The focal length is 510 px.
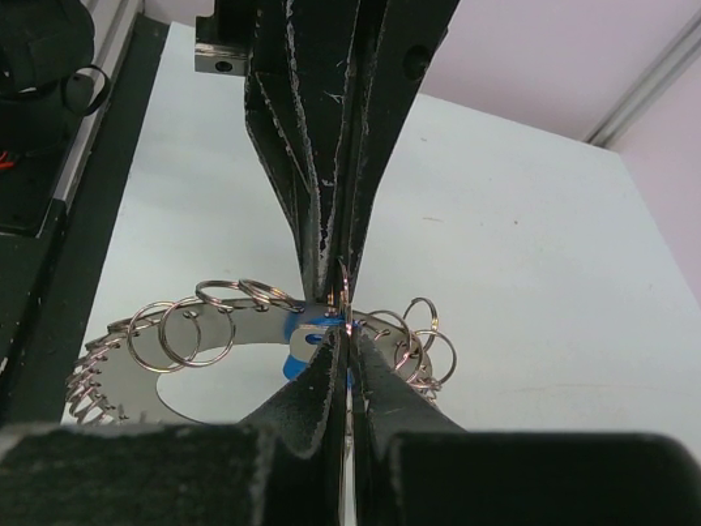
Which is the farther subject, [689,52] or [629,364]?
[689,52]

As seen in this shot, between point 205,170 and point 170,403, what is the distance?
0.773 ft

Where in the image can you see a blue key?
[299, 351]

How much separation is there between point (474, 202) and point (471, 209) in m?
0.015

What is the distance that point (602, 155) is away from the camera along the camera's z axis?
2.630 feet

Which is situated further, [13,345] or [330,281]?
[13,345]

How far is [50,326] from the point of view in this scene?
0.361 m

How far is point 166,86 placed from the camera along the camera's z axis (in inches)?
21.63

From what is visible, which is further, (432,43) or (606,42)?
(606,42)

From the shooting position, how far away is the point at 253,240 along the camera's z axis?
0.464 meters

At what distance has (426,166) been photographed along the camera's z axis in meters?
0.622

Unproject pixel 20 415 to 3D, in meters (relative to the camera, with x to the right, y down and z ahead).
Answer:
(-0.210, 0.097, 0.319)

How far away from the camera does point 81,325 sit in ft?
1.208

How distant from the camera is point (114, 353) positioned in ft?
0.559

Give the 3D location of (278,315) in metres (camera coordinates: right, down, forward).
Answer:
(-0.023, 0.017, 0.165)

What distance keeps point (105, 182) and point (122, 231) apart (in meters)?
0.062

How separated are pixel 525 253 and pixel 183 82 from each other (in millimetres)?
428

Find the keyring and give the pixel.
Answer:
(152,375)

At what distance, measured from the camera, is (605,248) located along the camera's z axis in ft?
2.148
